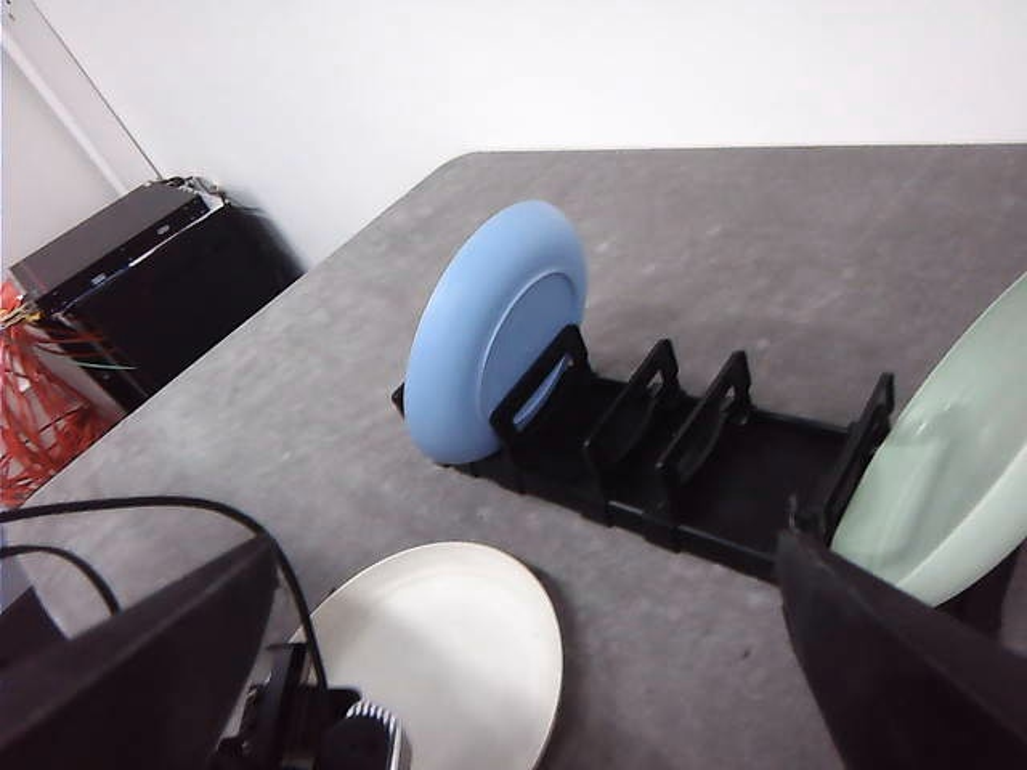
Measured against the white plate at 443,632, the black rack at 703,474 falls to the right in the image.
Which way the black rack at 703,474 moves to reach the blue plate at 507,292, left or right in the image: left.
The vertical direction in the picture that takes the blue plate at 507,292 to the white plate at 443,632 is down.
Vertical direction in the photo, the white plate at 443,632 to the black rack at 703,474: up.
